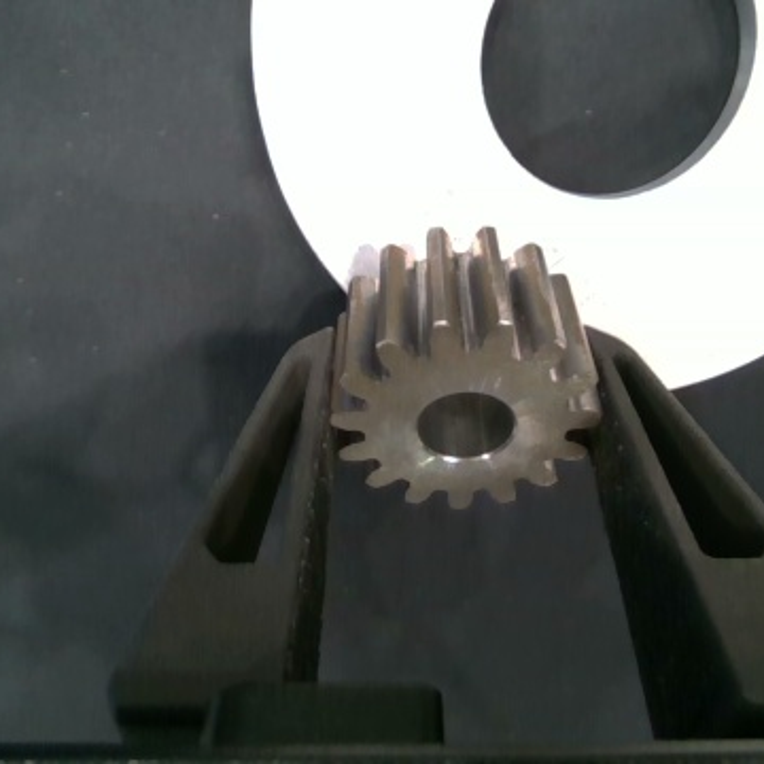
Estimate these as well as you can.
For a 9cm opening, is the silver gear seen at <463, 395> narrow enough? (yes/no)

Yes.

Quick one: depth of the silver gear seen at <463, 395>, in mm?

It's roughly 108mm from the lens.

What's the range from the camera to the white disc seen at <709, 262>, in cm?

I'd estimate 14cm.

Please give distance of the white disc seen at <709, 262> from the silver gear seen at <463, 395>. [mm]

About 67mm, straight-line.

